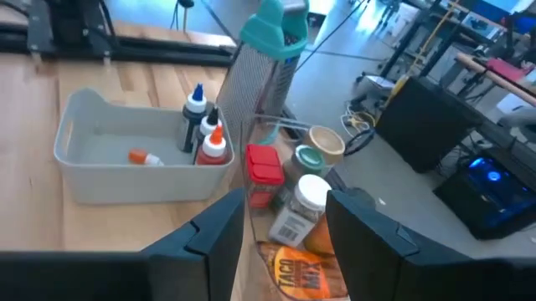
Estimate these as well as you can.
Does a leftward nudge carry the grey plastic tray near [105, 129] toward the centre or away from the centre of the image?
away from the centre
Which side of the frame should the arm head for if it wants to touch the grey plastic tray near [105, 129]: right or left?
left
